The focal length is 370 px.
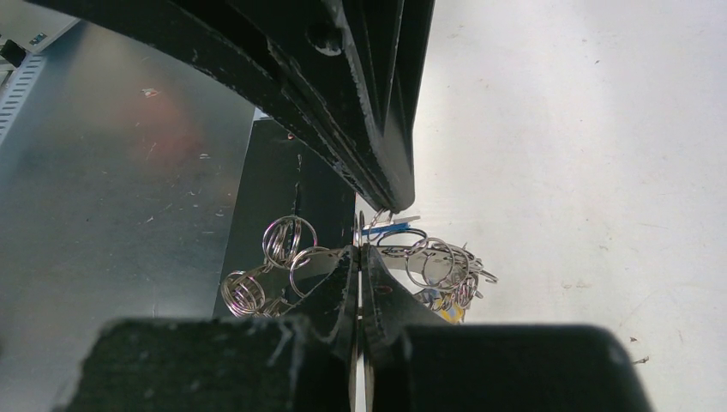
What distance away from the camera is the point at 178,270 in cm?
36.5

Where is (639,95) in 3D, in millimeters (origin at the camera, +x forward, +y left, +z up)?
(395, -297, 122)

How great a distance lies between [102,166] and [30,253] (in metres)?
0.117

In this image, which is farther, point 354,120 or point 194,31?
point 354,120

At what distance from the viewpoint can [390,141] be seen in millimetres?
129

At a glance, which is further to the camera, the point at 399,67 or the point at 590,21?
the point at 590,21

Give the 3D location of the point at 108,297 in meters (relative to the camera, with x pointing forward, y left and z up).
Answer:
(0.362, 0.253, -0.087)

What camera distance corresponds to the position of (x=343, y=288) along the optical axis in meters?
0.098

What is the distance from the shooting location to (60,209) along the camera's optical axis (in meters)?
0.416

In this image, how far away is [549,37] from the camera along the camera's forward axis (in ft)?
1.465

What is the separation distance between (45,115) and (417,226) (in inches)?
20.09

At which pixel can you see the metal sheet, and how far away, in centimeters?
(102,172), 43.1 centimeters

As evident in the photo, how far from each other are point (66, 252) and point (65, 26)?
36.0 centimetres

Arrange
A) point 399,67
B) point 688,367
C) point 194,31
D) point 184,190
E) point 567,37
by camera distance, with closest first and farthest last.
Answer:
1. point 194,31
2. point 399,67
3. point 688,367
4. point 184,190
5. point 567,37

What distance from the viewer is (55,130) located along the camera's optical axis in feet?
1.542

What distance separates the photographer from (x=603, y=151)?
1.216 ft

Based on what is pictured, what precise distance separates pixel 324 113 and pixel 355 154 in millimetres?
18

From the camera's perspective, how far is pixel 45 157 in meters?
0.451

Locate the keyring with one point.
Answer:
(289, 241)
